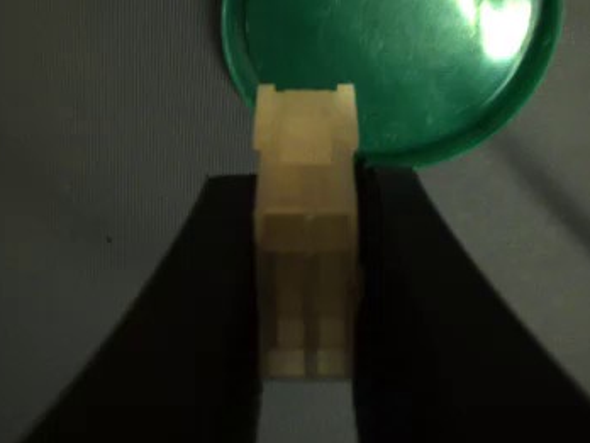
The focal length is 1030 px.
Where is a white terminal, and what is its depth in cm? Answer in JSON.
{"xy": [304, 233], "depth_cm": 10.0}
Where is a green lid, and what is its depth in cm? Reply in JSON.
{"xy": [392, 0], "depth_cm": 30.0}
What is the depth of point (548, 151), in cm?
32.0
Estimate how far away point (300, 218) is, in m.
0.10
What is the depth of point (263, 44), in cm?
30.5
